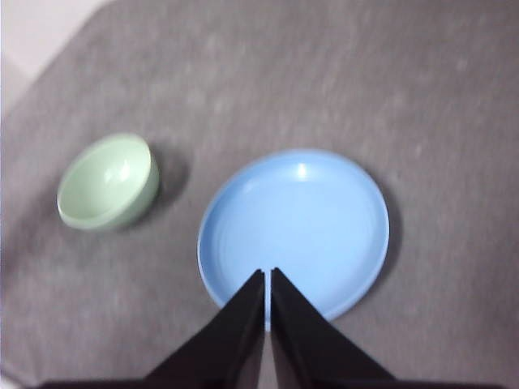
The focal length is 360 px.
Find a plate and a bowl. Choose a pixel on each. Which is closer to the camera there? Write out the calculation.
Plate: pixel (303, 212), depth ≈ 39.9 cm
Bowl: pixel (109, 186), depth ≈ 52.5 cm
Compare the depths: 39.9 < 52.5
Closer: plate
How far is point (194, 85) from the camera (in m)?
0.60
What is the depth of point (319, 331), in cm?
8.1
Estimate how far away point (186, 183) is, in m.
0.49
